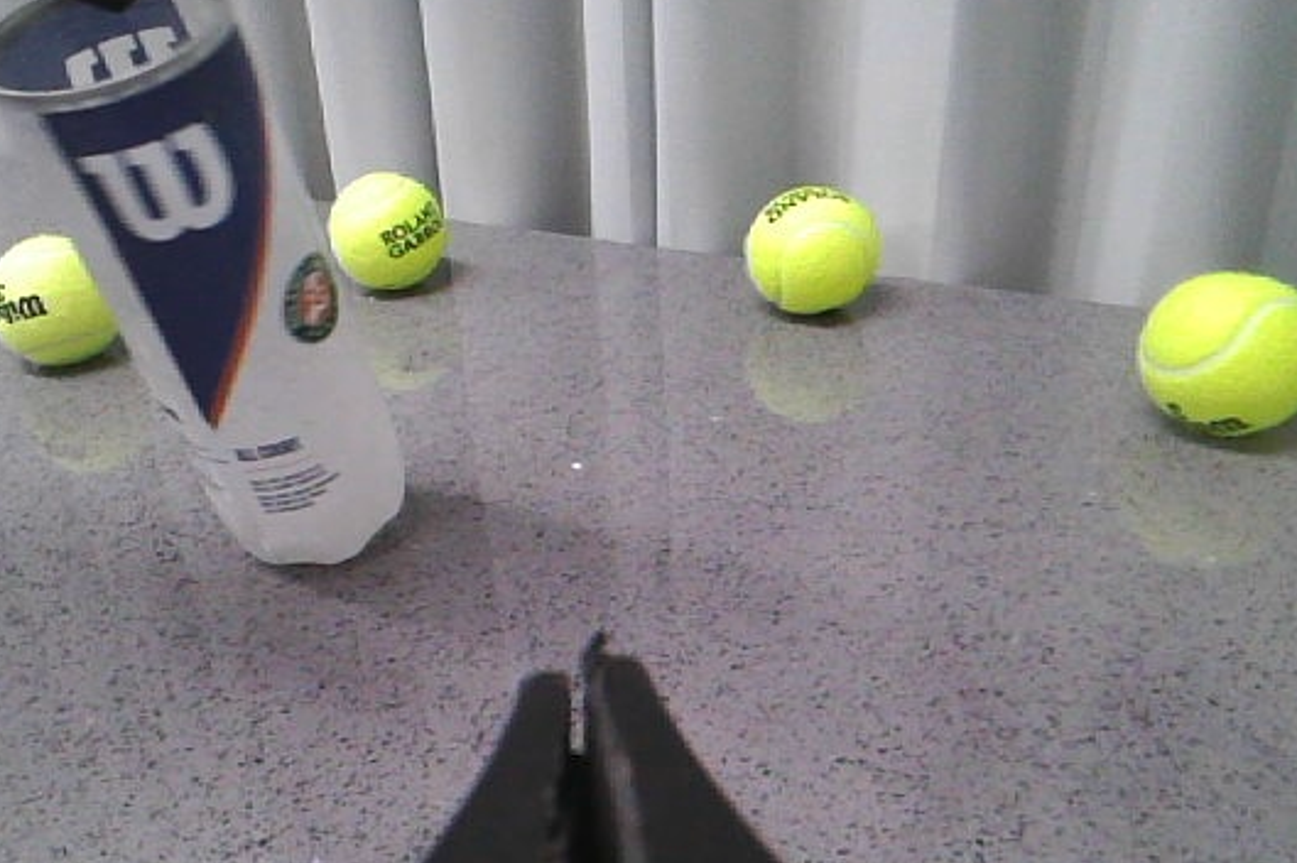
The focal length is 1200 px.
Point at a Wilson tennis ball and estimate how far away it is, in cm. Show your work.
Position in the image: (1234, 349)
Edges: (1233, 273), (1233, 435)
Size in pixels = 435 - 273 = 162 px
Real size ≈ 6.6 cm
Distance from the camera = focal length · real size / size in pixels = 1200 · 6.6 / 162 = 48.9 cm
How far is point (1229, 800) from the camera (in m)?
0.336
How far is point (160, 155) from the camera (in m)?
0.335
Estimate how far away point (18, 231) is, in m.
0.836
